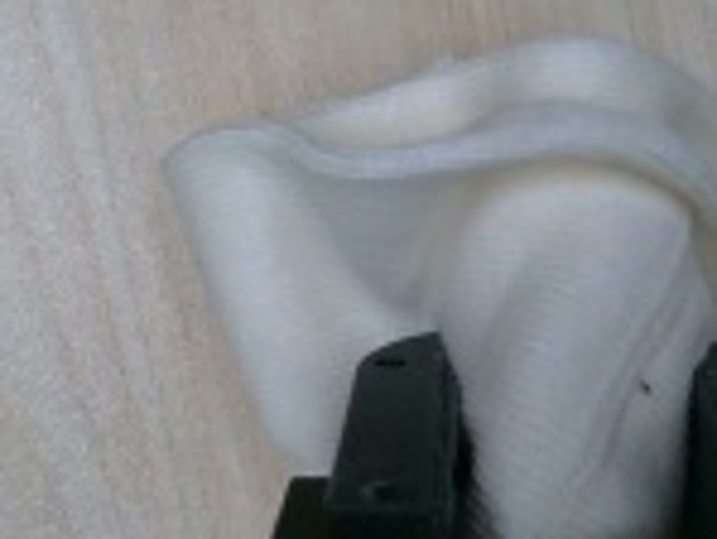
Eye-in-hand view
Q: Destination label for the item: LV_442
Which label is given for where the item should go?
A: LV_442
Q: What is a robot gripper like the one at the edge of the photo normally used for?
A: Grasping and holding objects
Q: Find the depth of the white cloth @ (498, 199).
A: 93 millimeters
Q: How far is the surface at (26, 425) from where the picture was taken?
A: 119 millimeters
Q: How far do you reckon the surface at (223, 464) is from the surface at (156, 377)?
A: 12 millimeters
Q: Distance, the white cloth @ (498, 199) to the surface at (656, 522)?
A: 32 millimeters
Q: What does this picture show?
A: A crumpled piece of white fabric lies on a light wood-grain surface, with black gripper fingers at the bottom of the view.
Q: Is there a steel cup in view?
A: No, there is no steel cup in view.
